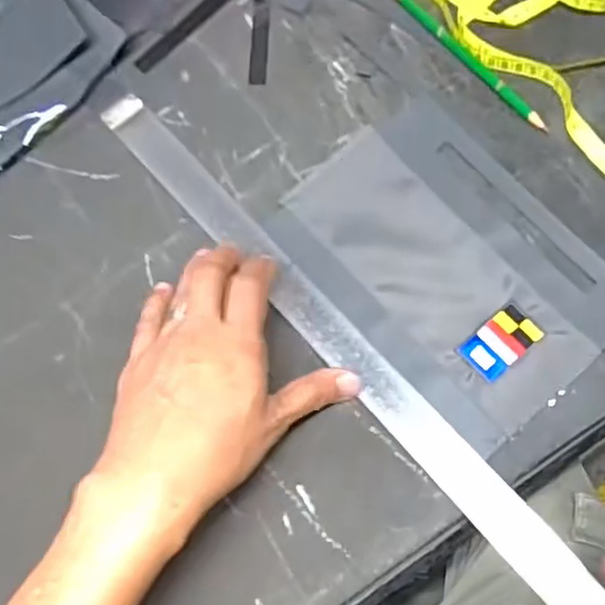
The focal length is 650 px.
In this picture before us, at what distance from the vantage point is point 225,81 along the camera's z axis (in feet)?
1.759

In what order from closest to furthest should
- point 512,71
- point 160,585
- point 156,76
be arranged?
point 160,585 < point 512,71 < point 156,76

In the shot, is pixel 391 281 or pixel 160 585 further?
pixel 391 281

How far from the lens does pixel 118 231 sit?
0.497 m

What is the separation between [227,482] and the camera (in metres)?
0.340

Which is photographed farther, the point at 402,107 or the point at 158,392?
the point at 402,107

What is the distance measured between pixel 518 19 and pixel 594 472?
2.898 feet

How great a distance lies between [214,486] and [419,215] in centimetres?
23.1

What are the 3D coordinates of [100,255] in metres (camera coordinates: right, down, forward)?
(-0.129, -0.025, 0.492)

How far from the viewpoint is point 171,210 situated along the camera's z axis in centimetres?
49.6

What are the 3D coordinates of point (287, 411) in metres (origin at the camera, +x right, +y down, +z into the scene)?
(-0.007, 0.064, 0.376)

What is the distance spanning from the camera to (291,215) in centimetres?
47.4

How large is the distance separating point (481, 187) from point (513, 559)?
0.822 feet

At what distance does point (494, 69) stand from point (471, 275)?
16.1 cm

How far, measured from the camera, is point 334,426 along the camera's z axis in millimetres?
404

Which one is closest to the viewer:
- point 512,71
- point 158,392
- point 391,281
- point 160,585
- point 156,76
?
point 158,392

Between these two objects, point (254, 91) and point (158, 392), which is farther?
point (254, 91)

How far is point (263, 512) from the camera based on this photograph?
0.389m

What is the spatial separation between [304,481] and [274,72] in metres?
0.304

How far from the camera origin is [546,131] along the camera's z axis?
1.524 feet

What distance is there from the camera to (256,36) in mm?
550

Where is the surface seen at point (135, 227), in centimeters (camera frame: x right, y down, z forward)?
(-10.7, -4.4, 49.6)

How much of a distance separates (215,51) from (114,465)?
340mm
